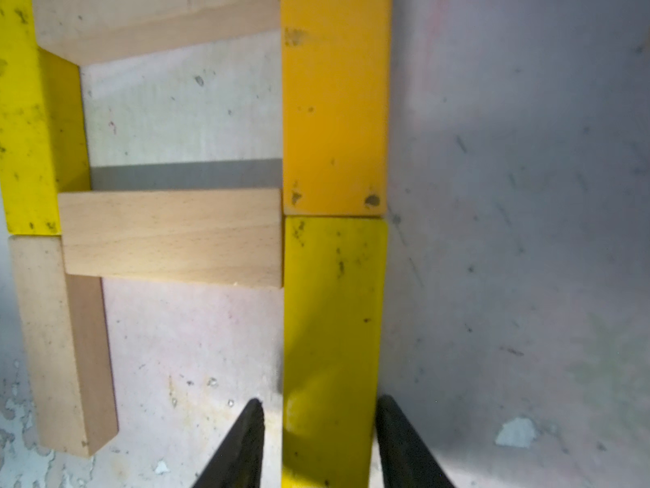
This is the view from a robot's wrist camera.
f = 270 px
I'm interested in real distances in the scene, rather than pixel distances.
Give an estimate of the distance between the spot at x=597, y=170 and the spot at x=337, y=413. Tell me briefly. roughly 0.096 metres
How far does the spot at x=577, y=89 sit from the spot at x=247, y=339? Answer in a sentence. My estimate is 0.126 metres.
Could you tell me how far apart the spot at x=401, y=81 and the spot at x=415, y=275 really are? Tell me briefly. About 0.056 metres apart.
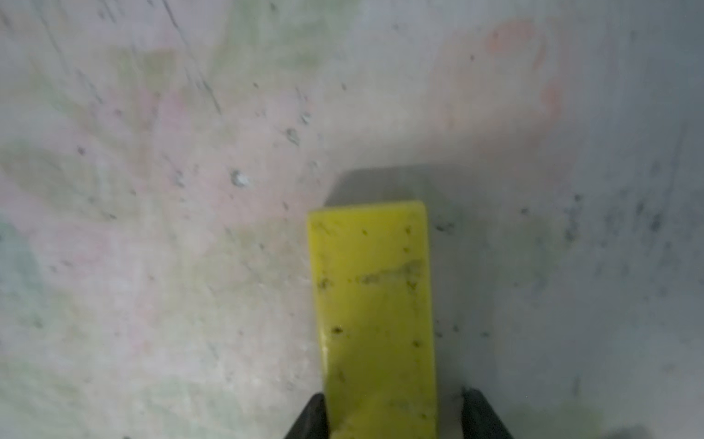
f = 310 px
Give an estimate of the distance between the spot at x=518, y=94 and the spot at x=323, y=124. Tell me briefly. roughly 0.055 metres
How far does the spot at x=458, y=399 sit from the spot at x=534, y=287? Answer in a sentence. My estimate is 0.040 metres.
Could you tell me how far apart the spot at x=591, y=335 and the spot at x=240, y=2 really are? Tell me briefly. About 0.134 metres apart.
